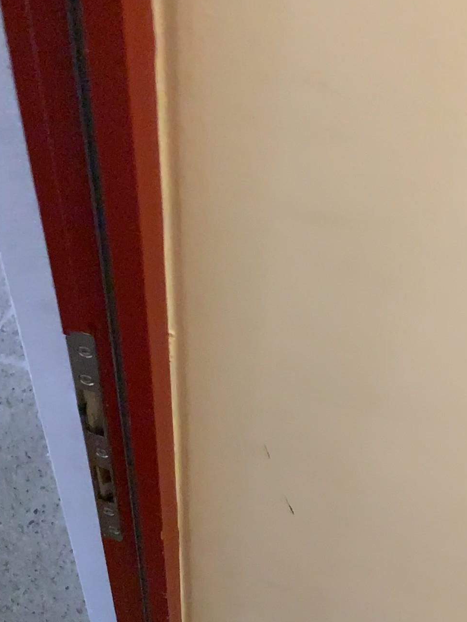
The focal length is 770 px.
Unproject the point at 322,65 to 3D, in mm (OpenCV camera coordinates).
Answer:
(34, -93, 293)

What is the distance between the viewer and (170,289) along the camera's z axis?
402 millimetres

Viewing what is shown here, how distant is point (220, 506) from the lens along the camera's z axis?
0.54m

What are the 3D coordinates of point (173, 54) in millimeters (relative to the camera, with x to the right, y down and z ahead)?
(-24, -102, 312)

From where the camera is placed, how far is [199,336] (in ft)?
1.39

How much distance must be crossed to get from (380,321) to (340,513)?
0.58 feet

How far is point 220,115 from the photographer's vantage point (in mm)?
321

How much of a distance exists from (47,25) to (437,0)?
0.15 meters

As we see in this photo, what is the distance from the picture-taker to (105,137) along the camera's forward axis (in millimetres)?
317

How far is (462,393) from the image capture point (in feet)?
1.28

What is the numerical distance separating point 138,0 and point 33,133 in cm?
11

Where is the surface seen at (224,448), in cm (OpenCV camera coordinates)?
(-1, 9, 49)

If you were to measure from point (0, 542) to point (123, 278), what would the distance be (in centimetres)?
131

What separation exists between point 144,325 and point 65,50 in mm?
139

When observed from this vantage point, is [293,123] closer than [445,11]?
No

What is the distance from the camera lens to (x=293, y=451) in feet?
1.54

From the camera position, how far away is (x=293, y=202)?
34 cm

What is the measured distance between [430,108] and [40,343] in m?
0.44

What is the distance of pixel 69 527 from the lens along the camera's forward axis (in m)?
0.86
